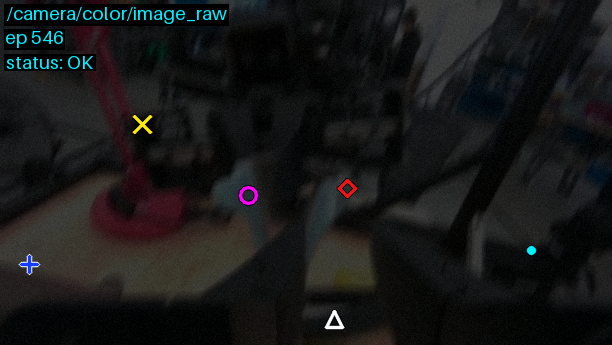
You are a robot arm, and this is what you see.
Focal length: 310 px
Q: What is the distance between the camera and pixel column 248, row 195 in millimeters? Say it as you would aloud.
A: one hundred thirty-six millimetres
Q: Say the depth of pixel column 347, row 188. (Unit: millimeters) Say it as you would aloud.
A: one hundred twenty-eight millimetres
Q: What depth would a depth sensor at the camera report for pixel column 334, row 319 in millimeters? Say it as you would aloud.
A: three hundred eighty-five millimetres
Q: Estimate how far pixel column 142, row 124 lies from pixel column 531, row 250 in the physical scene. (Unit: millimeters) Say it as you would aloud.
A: eight hundred eight millimetres
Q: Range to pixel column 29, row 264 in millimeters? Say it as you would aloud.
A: three hundred eighty-one millimetres
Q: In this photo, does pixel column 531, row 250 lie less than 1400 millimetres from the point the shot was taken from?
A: yes
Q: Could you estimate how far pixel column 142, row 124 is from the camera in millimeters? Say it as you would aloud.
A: two hundred two millimetres
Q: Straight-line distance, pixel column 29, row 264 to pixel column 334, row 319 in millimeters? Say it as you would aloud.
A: three hundred eighty-six millimetres
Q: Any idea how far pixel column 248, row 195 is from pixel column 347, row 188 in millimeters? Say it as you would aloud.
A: forty-three millimetres
